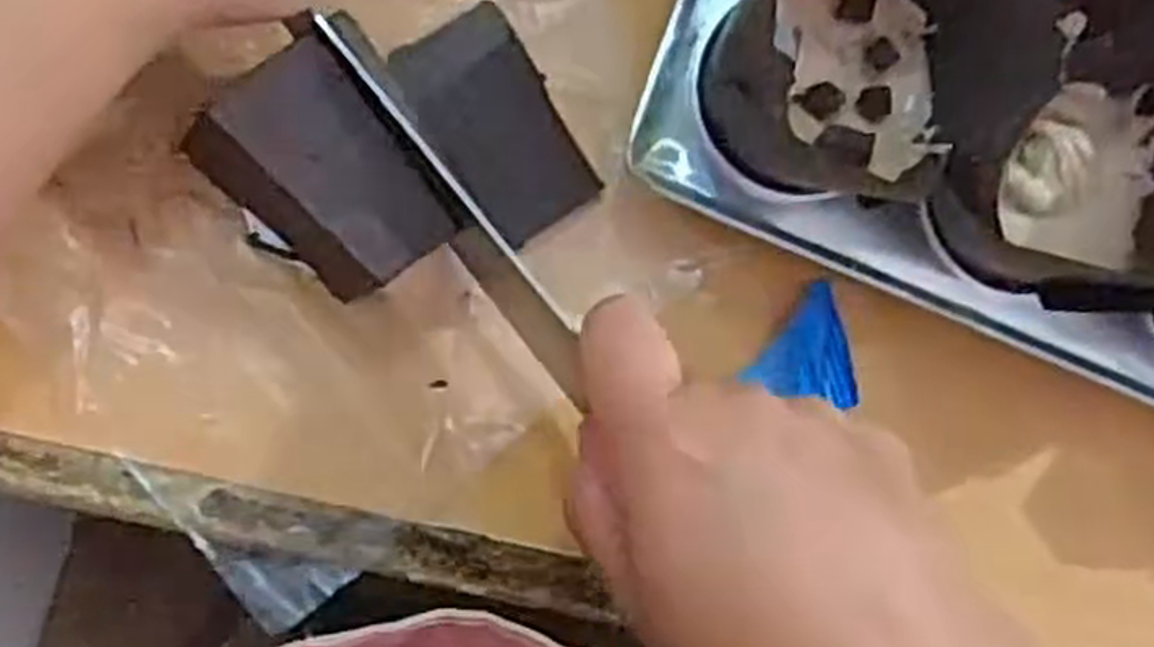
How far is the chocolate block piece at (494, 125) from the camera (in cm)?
35.2
